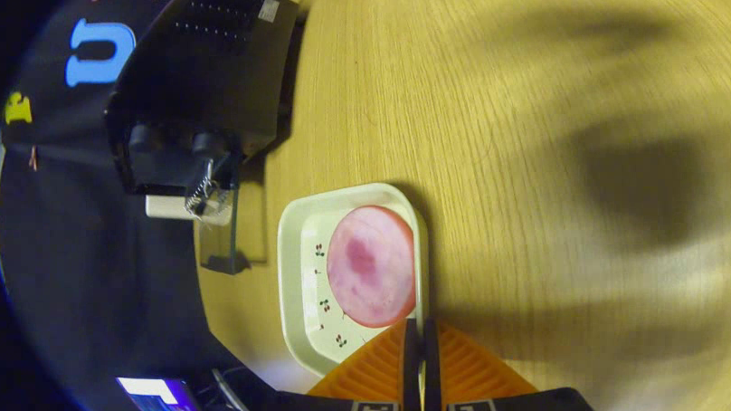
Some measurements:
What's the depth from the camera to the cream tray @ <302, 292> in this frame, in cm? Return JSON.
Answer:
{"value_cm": 24.0}
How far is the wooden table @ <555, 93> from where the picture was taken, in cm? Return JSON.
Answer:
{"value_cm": 10.4}
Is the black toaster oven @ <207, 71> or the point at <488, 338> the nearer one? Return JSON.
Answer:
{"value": "point at <488, 338>"}
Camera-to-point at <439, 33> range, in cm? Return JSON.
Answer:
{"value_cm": 15.3}
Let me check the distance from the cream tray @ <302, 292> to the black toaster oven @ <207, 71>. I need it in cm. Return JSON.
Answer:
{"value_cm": 24.4}
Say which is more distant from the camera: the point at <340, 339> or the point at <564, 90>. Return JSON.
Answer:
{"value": "point at <340, 339>"}
